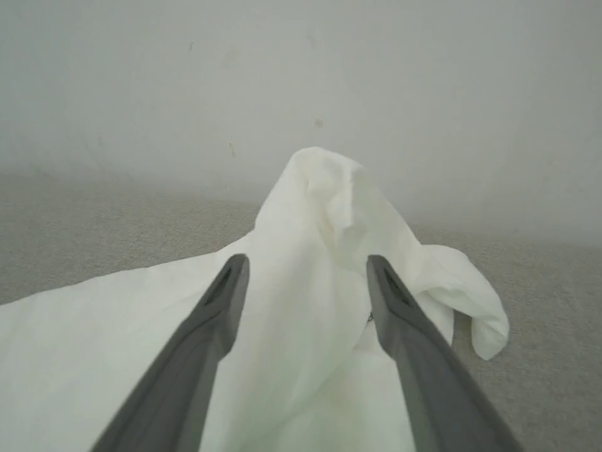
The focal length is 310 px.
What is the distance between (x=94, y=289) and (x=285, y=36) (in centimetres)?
29.6

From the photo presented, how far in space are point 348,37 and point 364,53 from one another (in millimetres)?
23

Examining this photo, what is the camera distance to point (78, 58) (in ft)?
1.303

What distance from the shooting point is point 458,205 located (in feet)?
1.308

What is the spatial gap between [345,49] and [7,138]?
1.943ft

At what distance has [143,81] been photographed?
15.60 inches

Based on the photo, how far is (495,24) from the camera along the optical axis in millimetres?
269

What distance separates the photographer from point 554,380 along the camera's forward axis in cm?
18.2

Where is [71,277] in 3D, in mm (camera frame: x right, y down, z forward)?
(-184, 41, 250)

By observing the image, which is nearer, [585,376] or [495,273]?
[585,376]

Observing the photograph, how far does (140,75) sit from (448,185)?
1.354ft

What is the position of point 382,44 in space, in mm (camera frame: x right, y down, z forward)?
(82, -181, 303)

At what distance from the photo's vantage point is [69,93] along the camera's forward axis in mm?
437

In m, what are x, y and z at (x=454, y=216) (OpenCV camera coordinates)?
(0.208, -0.013, 0.409)

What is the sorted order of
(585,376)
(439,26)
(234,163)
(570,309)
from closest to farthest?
(585,376), (570,309), (439,26), (234,163)

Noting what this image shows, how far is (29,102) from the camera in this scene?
0.464 metres

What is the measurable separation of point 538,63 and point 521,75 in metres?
0.017

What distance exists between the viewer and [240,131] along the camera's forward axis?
1.342 feet

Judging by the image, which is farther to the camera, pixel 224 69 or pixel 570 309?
pixel 224 69

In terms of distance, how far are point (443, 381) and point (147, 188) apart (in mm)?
548

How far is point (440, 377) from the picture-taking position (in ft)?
0.210

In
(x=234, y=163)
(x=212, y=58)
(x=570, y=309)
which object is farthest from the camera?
(x=234, y=163)

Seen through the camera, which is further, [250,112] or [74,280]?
[250,112]
